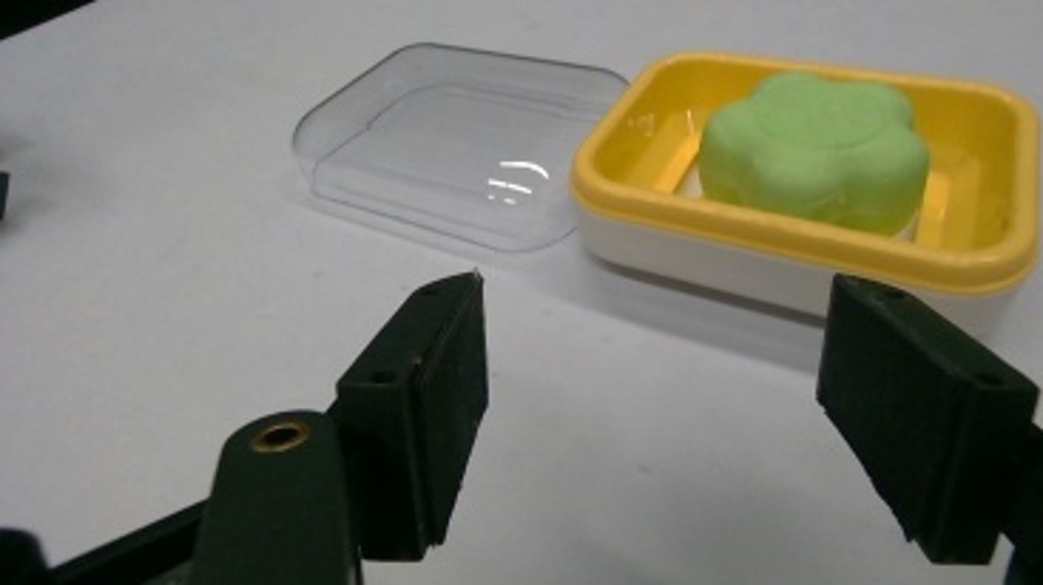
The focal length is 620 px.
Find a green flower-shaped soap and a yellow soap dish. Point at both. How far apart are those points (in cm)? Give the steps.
Green flower-shaped soap: at (814, 149), depth ≈ 16.8 cm
Yellow soap dish: at (996, 126), depth ≈ 19.5 cm
Offset in the image plane ≈ 6.9 cm
Depth offset = 19.5 - 16.8 = 2.7 cm
Distance = √(offset in the image plane² + depth offset²) = √(6.9² + 2.7²) = 7.4 cm
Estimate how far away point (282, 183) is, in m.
0.266
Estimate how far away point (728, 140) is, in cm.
18.1
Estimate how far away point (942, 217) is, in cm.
19.9
